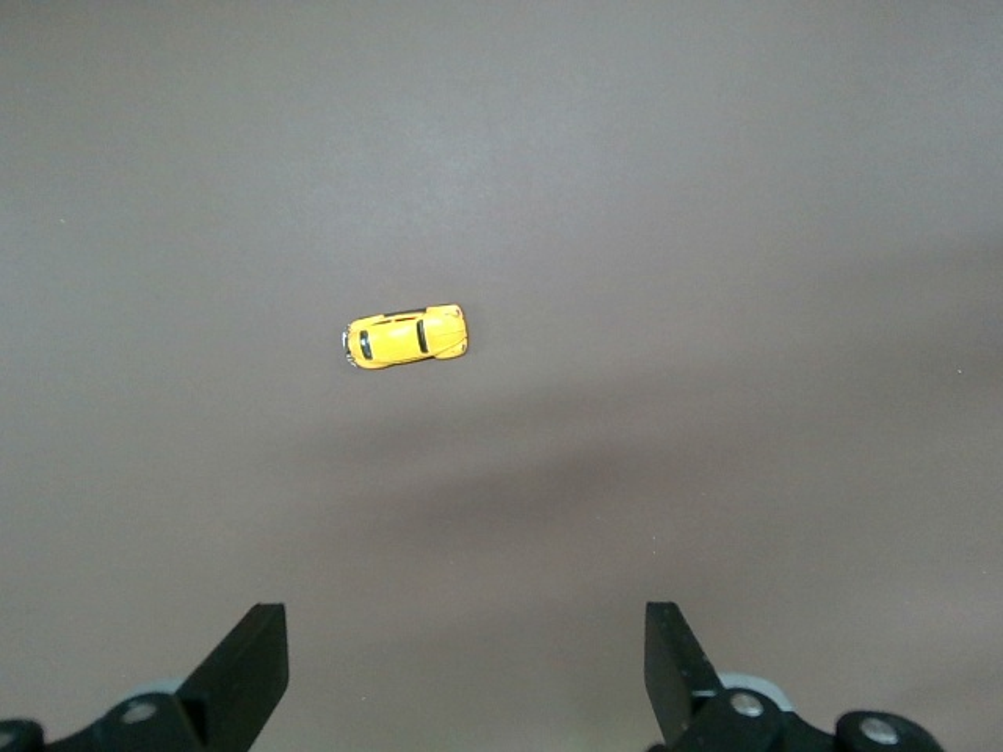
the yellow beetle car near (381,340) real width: 5 cm.
